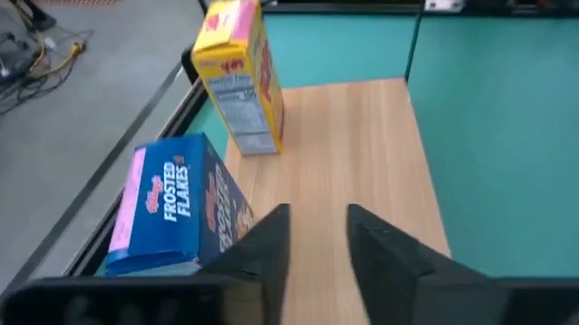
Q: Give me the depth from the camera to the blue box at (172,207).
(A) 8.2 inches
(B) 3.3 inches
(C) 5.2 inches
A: C
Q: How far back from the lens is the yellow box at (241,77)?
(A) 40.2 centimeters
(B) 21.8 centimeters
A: B
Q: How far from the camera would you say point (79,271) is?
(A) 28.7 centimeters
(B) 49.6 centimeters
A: A
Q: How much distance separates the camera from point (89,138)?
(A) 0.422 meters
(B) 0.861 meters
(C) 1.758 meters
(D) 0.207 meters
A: C
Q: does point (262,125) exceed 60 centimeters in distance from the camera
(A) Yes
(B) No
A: B
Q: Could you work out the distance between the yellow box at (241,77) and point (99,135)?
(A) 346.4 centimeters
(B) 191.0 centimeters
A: B
